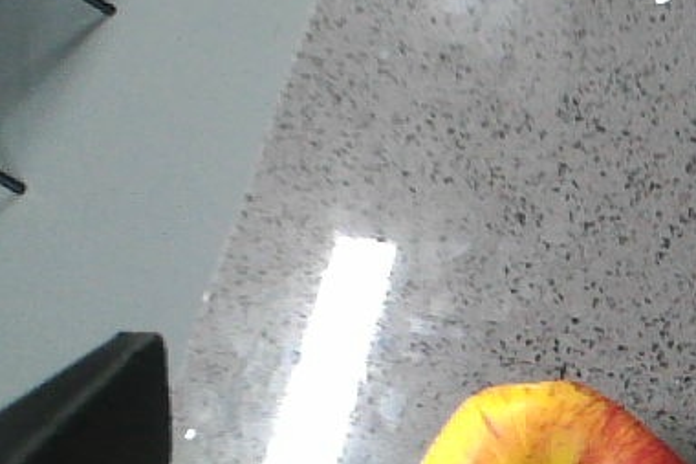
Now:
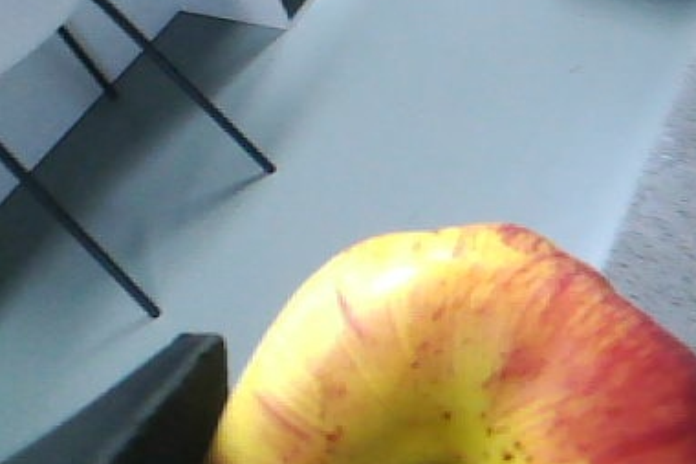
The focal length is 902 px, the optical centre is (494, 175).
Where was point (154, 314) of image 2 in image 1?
[20, 191]
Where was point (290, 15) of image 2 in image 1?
out of view
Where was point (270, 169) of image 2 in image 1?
[109, 11]
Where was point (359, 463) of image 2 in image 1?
moved
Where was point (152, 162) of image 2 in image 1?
out of view
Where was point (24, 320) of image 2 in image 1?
out of view
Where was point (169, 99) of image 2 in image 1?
out of view
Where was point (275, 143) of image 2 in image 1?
out of view
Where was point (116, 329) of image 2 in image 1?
out of view
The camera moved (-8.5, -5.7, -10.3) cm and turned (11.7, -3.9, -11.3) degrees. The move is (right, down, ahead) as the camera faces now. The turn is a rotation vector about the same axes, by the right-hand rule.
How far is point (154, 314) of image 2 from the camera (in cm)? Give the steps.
Same point in image 1: (20, 191)
Lens distortion: small
Without the rotation = (20, 191) rotated by (-11.7, 3.9, 11.3) degrees = (78, 287)
Disparity in x = 78 − 154 = -76 px
Pixels from centre = 78 − 494 = -416 px
Depth = (focal length × move right − pixels from centre × move ahead) ÷ disparity = (902 × (-8.5) − (-416) × (-10.3)) ÷ (-76) = (-7667 − 4284.8) ÷ (-76) = -11951.8 ÷ (-76) = 157.3 cm
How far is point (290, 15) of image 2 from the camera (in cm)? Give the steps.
Same point in image 1: out of view, so can't triangulate
Estimated depth ≈ 208.1 cm
